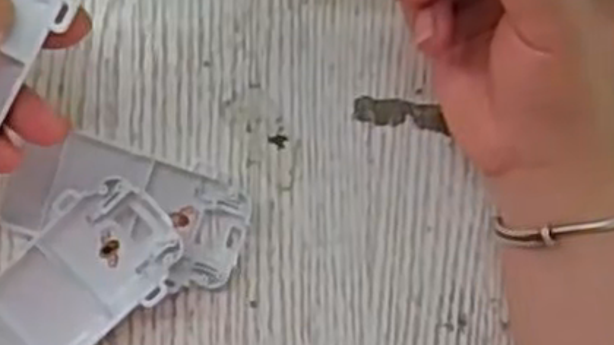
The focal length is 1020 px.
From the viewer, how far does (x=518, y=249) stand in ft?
1.316

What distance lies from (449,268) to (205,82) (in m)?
0.126

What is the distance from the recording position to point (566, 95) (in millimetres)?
361

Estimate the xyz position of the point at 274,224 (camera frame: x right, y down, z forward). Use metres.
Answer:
(-0.014, 0.021, 0.412)

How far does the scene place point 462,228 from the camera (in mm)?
426

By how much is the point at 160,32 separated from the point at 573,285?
186mm

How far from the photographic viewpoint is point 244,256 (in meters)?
0.408

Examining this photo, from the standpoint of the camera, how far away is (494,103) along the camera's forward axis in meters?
0.375

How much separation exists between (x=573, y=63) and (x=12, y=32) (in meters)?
0.187

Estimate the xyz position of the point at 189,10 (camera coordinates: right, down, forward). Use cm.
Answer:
(-4.8, -6.5, 40.8)

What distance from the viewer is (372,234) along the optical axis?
0.419m

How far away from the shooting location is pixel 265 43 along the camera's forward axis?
0.413 metres

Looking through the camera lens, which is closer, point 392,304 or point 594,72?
point 594,72

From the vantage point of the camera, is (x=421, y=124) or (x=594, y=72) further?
(x=421, y=124)

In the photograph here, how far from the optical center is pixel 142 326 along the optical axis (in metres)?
0.400

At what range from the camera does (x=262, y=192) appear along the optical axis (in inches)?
16.18

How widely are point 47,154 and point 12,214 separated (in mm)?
27

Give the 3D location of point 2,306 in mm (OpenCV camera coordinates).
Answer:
(-117, 51, 379)

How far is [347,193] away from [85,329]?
119 millimetres

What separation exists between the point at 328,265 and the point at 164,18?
120mm
